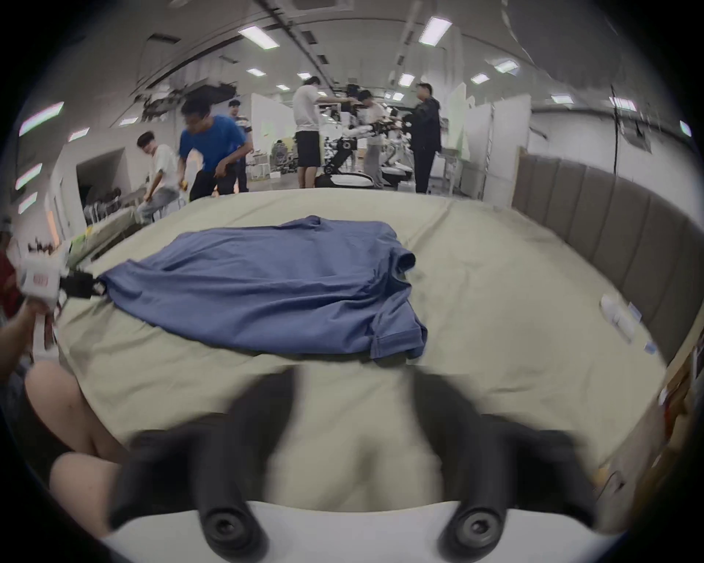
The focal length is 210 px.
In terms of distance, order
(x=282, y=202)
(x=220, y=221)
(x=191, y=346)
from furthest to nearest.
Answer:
(x=282, y=202)
(x=220, y=221)
(x=191, y=346)

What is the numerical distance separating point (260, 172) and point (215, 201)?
5.887m

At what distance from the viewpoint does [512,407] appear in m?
0.138

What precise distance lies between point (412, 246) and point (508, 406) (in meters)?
0.339

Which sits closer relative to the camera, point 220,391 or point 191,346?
point 220,391

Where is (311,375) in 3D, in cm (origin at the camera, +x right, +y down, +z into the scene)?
(-3.9, 8.9, 18.3)

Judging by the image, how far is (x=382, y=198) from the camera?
812 millimetres

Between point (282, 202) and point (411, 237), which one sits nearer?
point (411, 237)

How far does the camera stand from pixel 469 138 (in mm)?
2871

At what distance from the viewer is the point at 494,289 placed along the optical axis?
0.975ft

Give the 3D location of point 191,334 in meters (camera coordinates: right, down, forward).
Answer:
(-0.203, 0.066, 0.209)

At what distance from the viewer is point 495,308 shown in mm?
259

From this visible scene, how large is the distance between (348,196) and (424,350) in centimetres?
76.7

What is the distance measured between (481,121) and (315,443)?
13.812 ft

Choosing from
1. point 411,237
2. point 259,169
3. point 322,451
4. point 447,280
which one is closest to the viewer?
point 322,451

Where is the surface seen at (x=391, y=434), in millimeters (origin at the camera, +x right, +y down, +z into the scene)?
(31, 122, 136)

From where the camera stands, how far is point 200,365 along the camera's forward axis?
7.01 inches

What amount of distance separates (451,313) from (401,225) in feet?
1.081

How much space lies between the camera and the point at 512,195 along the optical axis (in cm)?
89.0

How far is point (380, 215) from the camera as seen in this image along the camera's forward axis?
1.982 feet

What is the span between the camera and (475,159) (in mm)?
2870

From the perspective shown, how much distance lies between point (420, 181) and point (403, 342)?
2553 mm

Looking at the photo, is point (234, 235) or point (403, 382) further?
point (234, 235)
